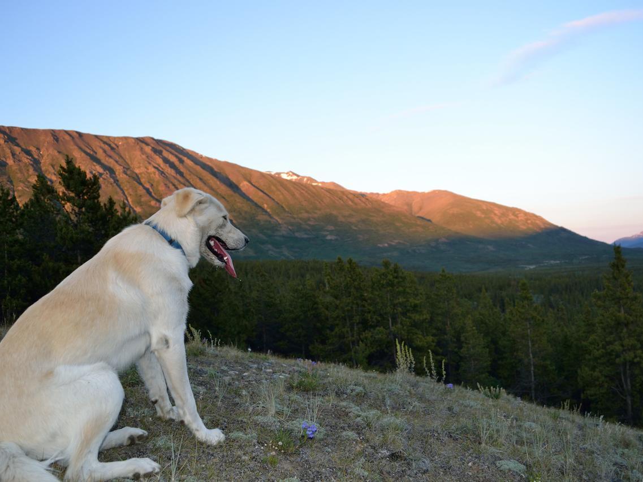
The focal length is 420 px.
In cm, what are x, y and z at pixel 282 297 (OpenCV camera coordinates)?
(-566, 822, 6140)

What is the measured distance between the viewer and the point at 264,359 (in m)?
9.61

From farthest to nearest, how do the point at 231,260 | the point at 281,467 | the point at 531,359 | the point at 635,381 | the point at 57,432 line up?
1. the point at 531,359
2. the point at 635,381
3. the point at 231,260
4. the point at 281,467
5. the point at 57,432

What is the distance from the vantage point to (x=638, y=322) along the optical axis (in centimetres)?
3675

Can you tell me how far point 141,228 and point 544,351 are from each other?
50.4 meters

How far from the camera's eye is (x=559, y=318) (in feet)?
251

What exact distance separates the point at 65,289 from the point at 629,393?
1822 inches

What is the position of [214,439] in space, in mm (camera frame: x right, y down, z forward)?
(-1086, 2008, 4276)

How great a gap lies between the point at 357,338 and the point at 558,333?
26.6 meters

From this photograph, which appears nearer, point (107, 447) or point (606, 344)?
point (107, 447)

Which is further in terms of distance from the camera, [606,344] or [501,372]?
[501,372]

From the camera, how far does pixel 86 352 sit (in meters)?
3.58

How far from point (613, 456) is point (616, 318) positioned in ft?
120

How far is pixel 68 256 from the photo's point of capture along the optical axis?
28010 mm

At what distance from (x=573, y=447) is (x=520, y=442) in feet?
3.41

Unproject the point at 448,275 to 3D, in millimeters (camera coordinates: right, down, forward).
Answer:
(15624, 4288, 52588)

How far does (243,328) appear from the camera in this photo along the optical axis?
155ft

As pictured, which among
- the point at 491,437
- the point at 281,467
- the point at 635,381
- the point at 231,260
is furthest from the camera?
the point at 635,381

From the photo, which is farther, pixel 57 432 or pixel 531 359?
pixel 531 359

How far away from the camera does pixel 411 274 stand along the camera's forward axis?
49.0m

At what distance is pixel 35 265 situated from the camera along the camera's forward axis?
2921 centimetres

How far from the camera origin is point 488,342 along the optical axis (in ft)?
181

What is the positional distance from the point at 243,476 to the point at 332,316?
46.9 metres
